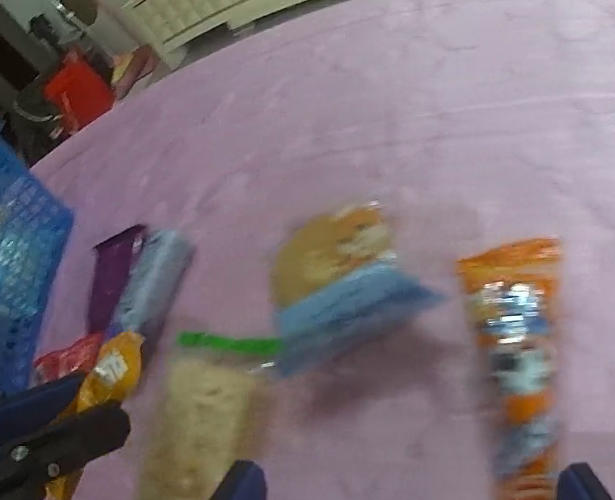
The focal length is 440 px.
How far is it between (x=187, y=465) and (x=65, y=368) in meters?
0.133

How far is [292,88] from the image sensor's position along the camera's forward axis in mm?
294

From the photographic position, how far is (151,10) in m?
1.417

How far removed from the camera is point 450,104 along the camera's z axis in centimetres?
21.9

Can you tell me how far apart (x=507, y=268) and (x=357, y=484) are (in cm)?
9.3

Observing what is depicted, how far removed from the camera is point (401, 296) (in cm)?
14.6

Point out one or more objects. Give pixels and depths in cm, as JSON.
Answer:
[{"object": "pouch", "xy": [117, 364], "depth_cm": 13.7}, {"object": "cracker pack", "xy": [192, 436], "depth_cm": 17.3}, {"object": "orange long packet", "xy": [517, 393], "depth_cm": 10.8}]

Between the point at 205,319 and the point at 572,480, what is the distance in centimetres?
17.9

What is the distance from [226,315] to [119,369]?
0.258ft

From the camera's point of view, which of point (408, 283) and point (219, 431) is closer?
point (408, 283)

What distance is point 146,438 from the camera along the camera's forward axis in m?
0.200

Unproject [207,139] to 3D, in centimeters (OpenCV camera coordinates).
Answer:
(-7.4, -8.1, 31.0)

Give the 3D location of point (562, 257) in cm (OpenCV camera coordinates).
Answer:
(9.5, 0.0, 14.8)

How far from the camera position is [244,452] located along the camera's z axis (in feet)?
0.553

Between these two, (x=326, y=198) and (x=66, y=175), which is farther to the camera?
(x=66, y=175)

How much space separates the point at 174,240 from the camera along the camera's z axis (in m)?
0.236

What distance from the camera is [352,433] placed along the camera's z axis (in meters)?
0.151

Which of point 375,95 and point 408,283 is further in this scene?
point 375,95
